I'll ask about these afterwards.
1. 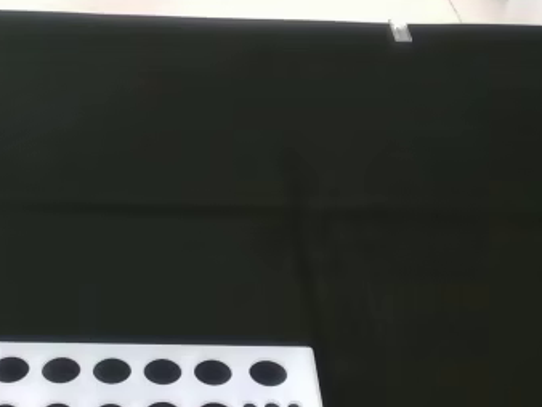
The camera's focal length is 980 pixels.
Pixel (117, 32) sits 102.2 centimetres from the camera.
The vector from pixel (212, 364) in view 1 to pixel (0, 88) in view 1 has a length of 47.0 centimetres.
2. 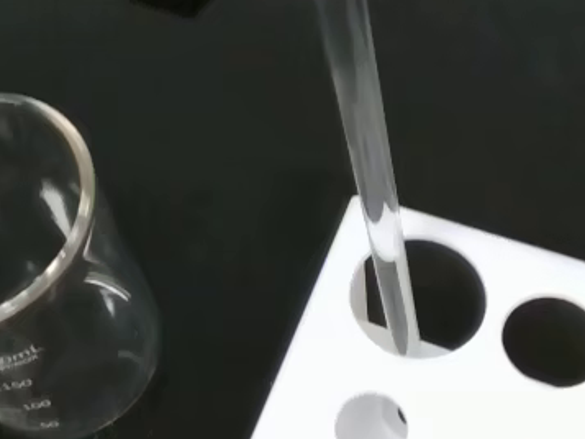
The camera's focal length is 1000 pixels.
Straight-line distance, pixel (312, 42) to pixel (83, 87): 9.0 centimetres.
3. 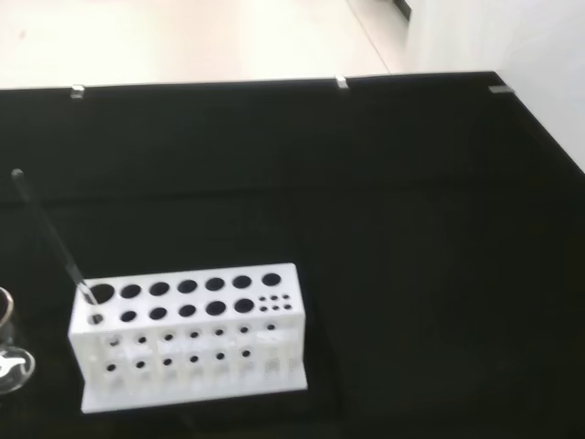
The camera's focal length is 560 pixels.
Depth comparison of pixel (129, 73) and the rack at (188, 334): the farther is pixel (129, 73).
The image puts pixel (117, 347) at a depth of 59.1 centimetres.
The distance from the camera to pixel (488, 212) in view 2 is 33.7 centimetres.
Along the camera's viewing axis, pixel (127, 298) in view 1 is 71.0 centimetres out.
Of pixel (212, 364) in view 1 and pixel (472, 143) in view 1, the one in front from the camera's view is pixel (212, 364) in view 1.
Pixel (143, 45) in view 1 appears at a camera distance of 100.6 centimetres.
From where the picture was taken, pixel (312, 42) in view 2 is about 37.8 centimetres away.
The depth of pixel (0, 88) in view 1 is 91.4 centimetres.
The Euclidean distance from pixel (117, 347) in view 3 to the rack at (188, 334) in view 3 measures 8.1 centimetres.
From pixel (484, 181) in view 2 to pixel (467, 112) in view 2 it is 2.8 centimetres.
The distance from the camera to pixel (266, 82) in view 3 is 108.5 centimetres.
